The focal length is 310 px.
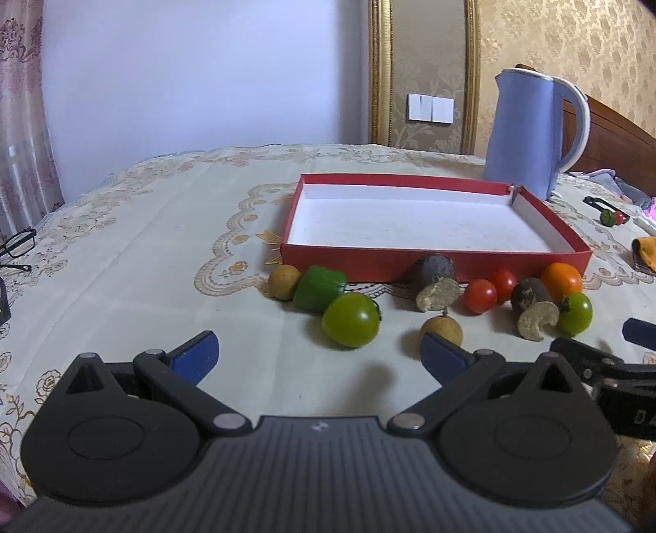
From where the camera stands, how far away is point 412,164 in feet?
1.850

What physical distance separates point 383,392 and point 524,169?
47.9cm

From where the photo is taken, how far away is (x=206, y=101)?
0.868m

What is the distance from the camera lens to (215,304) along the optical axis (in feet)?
0.732

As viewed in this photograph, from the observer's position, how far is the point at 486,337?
0.188 meters

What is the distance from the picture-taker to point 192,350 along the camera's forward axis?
10.8 cm

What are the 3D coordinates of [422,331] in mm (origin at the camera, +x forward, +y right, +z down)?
(177, 63, 44)

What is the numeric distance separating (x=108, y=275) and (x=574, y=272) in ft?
1.438

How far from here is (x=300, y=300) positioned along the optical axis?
0.685 feet

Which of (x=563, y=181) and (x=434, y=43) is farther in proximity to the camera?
(x=434, y=43)

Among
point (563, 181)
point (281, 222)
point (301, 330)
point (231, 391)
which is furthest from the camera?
point (563, 181)

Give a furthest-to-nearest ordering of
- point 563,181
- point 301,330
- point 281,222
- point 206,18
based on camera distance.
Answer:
point 206,18
point 563,181
point 281,222
point 301,330

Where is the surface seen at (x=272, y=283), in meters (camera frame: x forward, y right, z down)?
(0.223, -0.034, 0.018)

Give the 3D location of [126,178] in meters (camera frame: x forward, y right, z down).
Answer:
(0.563, -0.428, -0.177)

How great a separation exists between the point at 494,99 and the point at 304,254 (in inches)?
45.16

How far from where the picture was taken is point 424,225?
0.329 metres

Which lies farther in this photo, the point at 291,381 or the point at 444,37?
the point at 444,37

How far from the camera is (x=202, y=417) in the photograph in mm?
61

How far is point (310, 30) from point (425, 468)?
3.550ft

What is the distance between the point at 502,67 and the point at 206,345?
1.311 metres

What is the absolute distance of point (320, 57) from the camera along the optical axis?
0.846 meters

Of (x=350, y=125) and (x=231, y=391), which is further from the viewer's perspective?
(x=350, y=125)

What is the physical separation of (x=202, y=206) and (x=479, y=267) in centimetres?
34.8
